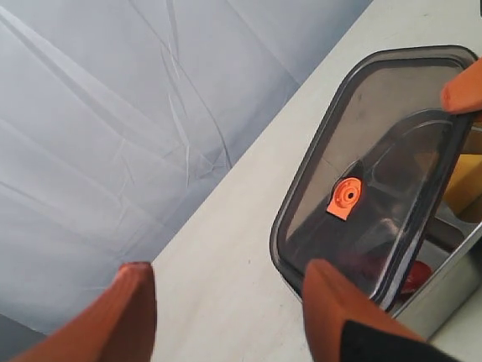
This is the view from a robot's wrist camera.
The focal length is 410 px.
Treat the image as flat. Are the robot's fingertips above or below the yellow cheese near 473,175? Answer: below
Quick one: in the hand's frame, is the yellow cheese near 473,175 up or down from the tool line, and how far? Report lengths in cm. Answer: down by 4.4 cm
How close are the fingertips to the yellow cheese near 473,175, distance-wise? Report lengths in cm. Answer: 30.6 cm
